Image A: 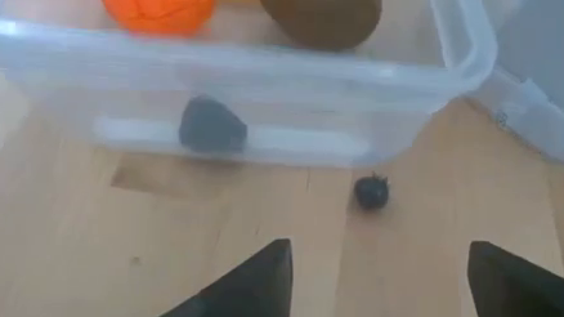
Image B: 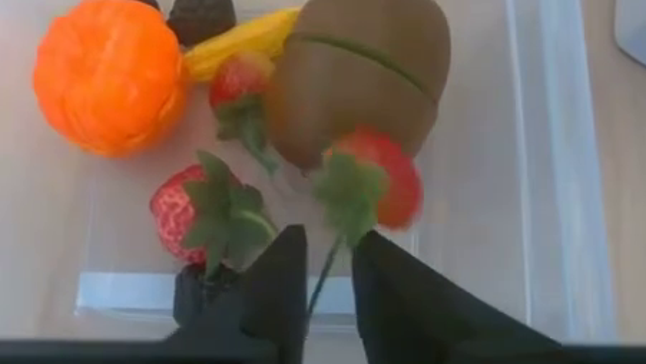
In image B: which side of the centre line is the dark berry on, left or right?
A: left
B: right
A
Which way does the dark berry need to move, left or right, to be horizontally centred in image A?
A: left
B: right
A
